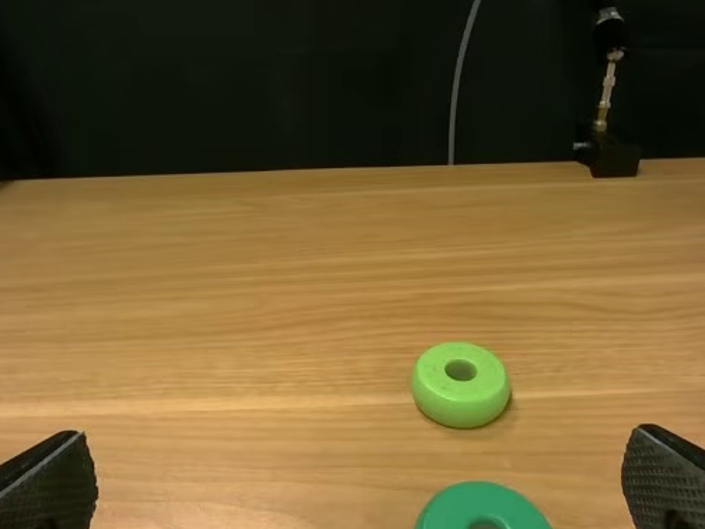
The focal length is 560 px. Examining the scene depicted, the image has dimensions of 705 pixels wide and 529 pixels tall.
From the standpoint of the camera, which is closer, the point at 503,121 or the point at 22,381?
the point at 22,381

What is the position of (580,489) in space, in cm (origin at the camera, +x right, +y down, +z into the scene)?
(10.5, 10.4, 25.7)

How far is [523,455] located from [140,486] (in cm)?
18.6

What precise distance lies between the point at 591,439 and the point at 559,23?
523 mm

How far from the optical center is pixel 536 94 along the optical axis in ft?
2.231

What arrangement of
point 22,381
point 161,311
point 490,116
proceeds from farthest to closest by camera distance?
point 490,116 > point 161,311 > point 22,381

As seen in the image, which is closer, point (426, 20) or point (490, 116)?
point (426, 20)

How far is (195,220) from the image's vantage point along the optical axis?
51.3 centimetres

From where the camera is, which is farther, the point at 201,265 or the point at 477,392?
the point at 201,265

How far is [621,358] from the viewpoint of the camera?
0.334 m

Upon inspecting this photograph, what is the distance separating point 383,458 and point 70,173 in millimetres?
643

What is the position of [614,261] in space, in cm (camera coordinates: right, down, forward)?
(20.2, -0.2, 42.8)

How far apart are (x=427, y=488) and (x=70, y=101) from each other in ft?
2.150

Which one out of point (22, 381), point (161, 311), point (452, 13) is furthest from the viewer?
point (452, 13)

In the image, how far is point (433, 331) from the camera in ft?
1.186

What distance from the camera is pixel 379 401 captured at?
12.18 inches

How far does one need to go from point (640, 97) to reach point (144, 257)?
612 mm

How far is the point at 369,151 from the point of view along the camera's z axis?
0.726 meters

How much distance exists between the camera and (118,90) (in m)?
0.682

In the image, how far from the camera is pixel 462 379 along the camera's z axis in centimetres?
30.7

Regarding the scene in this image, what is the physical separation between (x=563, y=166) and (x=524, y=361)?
0.335 metres

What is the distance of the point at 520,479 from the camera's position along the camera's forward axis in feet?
0.860

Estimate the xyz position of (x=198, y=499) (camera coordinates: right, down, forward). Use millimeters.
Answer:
(-71, 109, 258)
